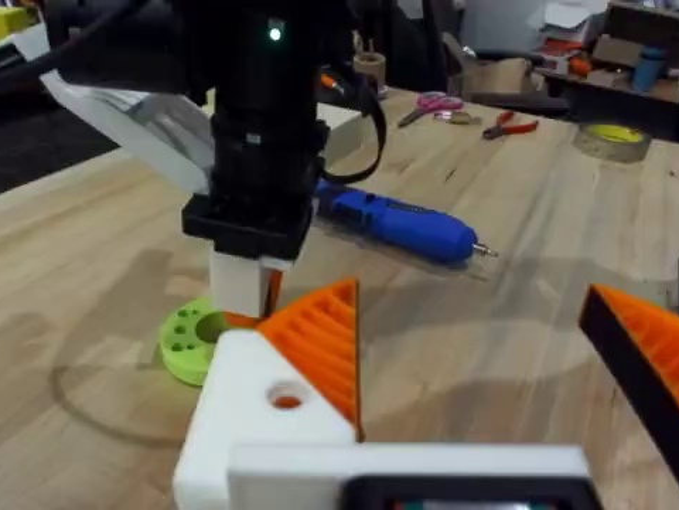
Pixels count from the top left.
[request] I want to know how far the lime-green disc at 191,342 is from the camera.
Options: 7.2 inches | 14.8 inches
[reply] 14.8 inches
[request] Tell me the distance from the viewpoint to the blue screwdriver at 398,224.
Options: 20.0 inches | 31.4 inches
[reply] 20.0 inches
[request] Which is closest to the camera between point 666,173 and point 307,309?
Options: point 666,173 | point 307,309
[reply] point 307,309
[request] Need depth of point 200,85 from the camera.
Options: 5.3 inches | 10.0 inches | 2.8 inches | 1.5 inches
[reply] 10.0 inches
[request] Tell me how far into the scene point 112,244 sits, measured from the camera.
Options: 20.4 inches | 30.1 inches
[reply] 20.4 inches
[request] Q: distance between point 112,244 and the blue screwdriver at 398,224?
Options: 5.6 inches | 11.2 inches | 7.9 inches
[reply] 11.2 inches
[request] What's the z-distance of point 519,410 from the camera?
Options: 27.8 inches | 14.2 inches
[reply] 14.2 inches
